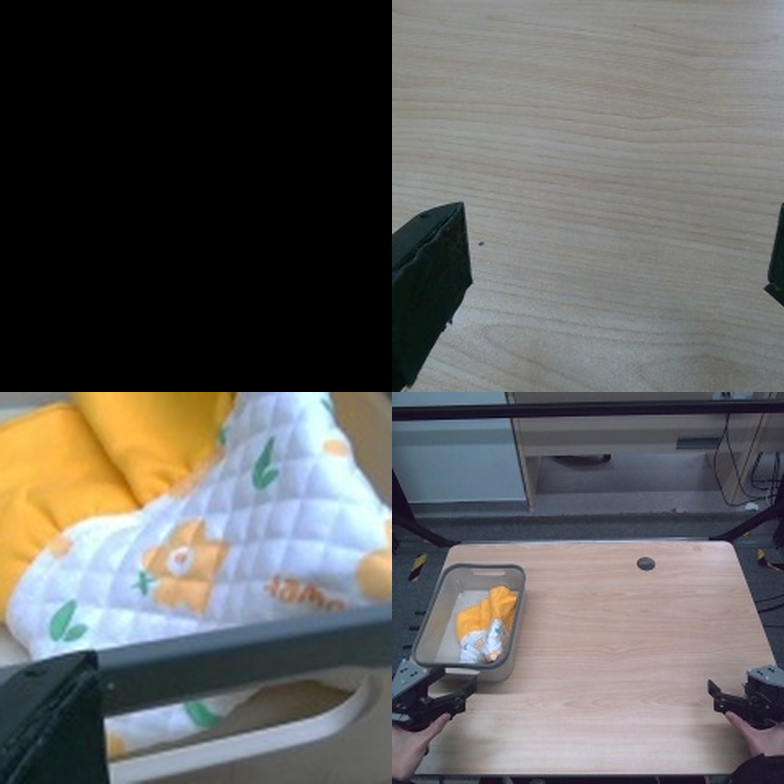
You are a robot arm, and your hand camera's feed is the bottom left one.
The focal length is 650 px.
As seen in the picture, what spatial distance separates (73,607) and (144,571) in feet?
0.08

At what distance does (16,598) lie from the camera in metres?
0.21

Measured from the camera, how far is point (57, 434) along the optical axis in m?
0.26

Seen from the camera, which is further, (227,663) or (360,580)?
(360,580)

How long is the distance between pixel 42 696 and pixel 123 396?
0.19 meters

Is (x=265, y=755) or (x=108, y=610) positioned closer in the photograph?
(x=265, y=755)

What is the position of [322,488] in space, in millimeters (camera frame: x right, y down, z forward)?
(33, -26, 167)

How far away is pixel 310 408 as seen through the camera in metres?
0.18

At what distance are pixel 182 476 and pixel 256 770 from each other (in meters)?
0.11

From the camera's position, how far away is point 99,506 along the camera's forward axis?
0.23 meters

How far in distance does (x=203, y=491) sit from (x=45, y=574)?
5.6 cm

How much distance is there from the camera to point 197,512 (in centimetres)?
20.6

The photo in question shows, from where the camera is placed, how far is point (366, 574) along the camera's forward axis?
157mm

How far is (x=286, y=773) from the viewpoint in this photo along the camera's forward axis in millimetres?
157

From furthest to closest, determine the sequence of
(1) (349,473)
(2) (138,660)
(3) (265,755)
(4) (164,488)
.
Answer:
(4) (164,488)
(1) (349,473)
(3) (265,755)
(2) (138,660)

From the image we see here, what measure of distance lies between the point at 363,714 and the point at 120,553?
3.94 inches

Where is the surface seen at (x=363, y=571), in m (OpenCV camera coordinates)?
(0.042, -0.004, 0.157)

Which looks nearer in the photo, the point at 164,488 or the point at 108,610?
the point at 108,610

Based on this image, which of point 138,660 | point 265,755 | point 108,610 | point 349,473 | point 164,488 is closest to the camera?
point 138,660

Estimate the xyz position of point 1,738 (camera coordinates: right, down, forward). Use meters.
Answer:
(-0.021, 0.017, 0.072)

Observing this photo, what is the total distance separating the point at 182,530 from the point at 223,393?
4.8cm

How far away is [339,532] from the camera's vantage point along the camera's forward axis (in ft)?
0.53

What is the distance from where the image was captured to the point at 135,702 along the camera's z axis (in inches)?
4.57
